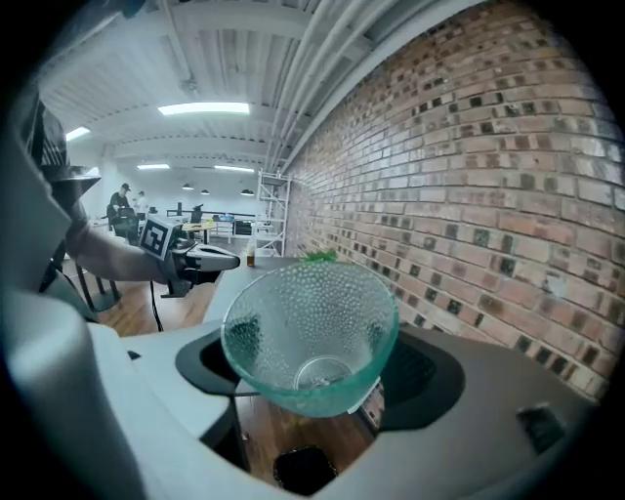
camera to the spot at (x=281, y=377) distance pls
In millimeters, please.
The camera sees the spot at (x=281, y=377) at a depth of 88 mm.

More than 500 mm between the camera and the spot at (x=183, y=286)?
No.

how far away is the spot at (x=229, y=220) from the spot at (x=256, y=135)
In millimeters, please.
As the crow flies, the spot at (x=256, y=135) to the spot at (x=229, y=220) is 2637 mm.

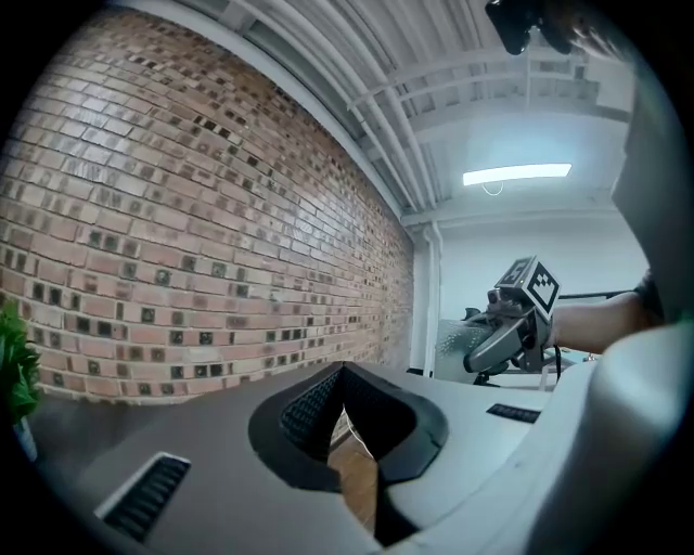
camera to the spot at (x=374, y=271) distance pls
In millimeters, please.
The camera sees the spot at (x=374, y=271) at a depth of 1458 mm.

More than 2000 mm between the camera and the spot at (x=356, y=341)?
No.

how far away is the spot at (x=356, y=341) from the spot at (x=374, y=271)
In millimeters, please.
As the crow flies, the spot at (x=374, y=271) to the spot at (x=356, y=341) is 633 mm.

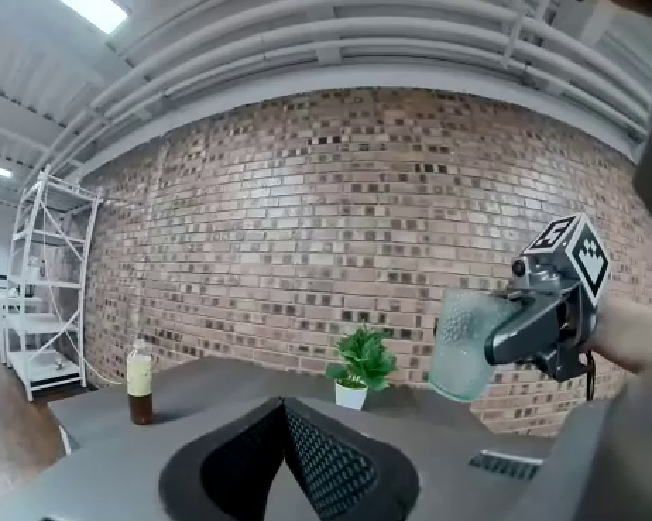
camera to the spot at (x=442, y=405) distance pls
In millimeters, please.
The camera sees the spot at (x=442, y=405) at a depth of 652 mm.

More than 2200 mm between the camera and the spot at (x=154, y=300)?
No.

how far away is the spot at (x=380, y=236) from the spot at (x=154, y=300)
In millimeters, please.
As the crow flies, the spot at (x=154, y=300) to the spot at (x=380, y=236) is 1349 mm.

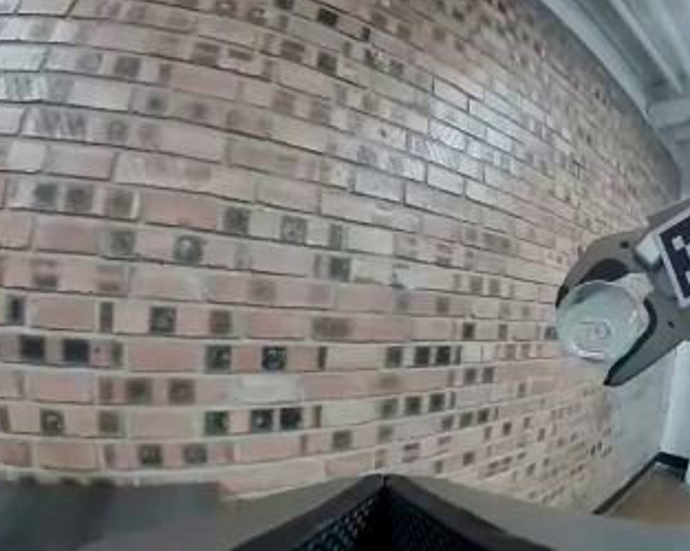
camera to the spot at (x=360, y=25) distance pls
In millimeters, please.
The camera sees the spot at (x=360, y=25) at a depth of 673 mm.

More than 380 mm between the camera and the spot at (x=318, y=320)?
Yes.

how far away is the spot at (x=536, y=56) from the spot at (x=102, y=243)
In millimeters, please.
As the crow flies, the spot at (x=102, y=243) to the spot at (x=536, y=56) is 1355 mm.

